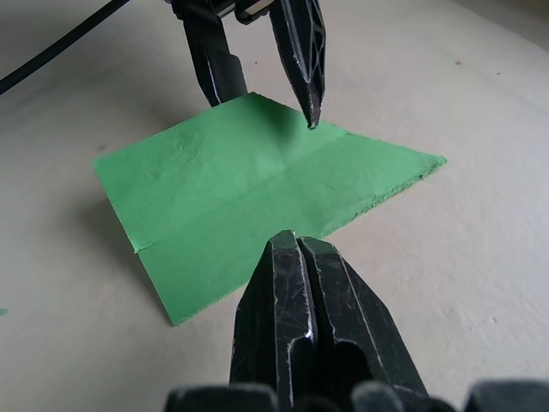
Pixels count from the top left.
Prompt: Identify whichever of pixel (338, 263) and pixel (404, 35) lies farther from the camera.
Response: Pixel (404, 35)

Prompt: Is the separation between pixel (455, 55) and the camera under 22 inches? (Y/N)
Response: Y

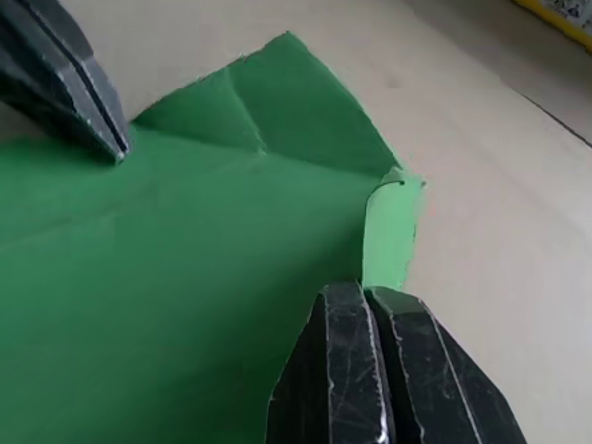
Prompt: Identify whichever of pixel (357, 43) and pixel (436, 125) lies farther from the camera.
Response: Pixel (357, 43)

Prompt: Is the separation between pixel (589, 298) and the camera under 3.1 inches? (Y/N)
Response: N

